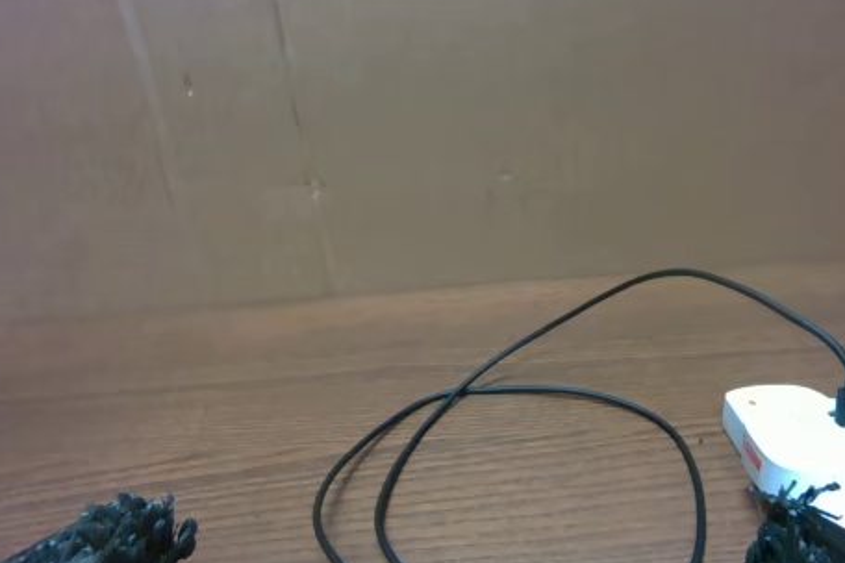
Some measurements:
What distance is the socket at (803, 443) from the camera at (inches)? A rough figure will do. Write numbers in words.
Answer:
Twelve inches.
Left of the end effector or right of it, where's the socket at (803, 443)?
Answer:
Right.
